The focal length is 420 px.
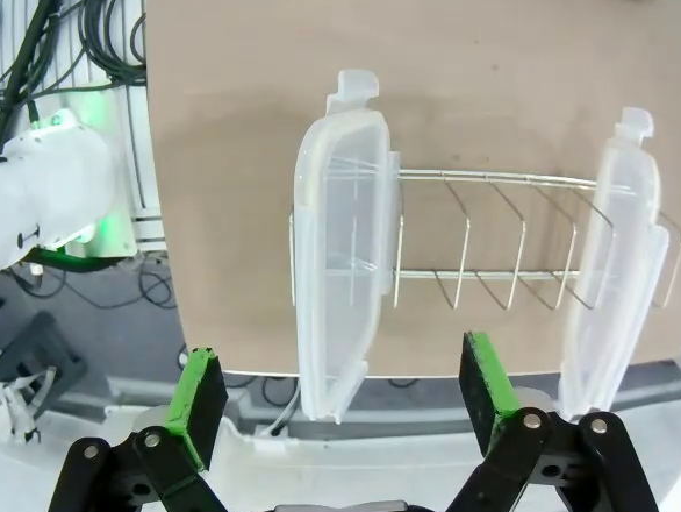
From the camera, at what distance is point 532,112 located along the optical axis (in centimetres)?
31.5

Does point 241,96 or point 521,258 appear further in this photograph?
point 521,258

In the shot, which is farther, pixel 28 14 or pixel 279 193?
pixel 28 14

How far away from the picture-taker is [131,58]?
1.440 ft

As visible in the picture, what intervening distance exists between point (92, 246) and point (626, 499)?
2.100 feet

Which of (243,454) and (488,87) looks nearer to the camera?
(488,87)

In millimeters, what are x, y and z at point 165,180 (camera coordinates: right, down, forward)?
(-160, -68, 359)

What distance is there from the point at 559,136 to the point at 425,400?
57.94 inches

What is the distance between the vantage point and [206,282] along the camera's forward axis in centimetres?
39.4

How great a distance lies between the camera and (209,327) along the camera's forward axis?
412 millimetres

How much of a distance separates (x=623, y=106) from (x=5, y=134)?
76.4 cm

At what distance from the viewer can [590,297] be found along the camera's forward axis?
0.299 m

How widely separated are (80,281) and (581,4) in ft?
5.989

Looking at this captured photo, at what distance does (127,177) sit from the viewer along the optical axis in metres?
0.502

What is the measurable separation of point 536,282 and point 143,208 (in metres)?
0.482

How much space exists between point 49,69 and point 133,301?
49.36 inches

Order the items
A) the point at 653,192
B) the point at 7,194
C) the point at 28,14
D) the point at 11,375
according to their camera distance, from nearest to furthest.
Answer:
1. the point at 653,192
2. the point at 7,194
3. the point at 28,14
4. the point at 11,375

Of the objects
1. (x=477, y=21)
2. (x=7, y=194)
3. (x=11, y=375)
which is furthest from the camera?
(x=11, y=375)

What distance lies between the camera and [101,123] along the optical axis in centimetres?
47.3

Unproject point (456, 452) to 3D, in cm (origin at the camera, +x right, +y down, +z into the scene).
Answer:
(46.3, 79.3, 154.0)

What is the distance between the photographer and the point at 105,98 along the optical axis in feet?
1.510

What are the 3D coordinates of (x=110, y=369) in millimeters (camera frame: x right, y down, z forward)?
(-1050, 513, 1687)

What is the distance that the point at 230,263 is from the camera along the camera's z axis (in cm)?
38.4
